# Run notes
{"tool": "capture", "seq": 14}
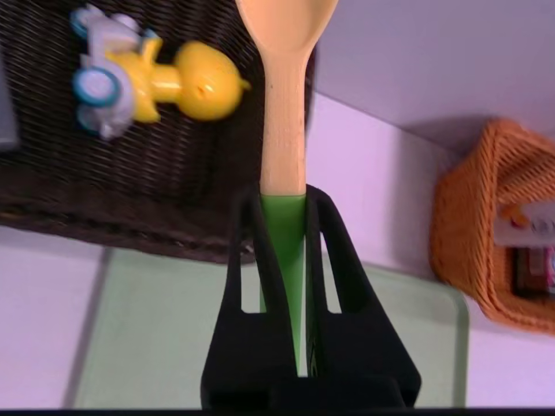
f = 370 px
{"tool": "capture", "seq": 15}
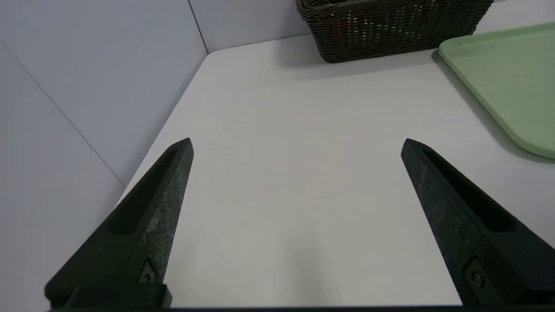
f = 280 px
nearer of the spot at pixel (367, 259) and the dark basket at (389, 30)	The spot at pixel (367, 259)
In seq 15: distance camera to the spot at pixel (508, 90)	32.4 cm
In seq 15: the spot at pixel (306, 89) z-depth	42.7 cm
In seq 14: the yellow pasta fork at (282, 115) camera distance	11.4 cm
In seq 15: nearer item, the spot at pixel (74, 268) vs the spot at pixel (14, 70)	The spot at pixel (74, 268)
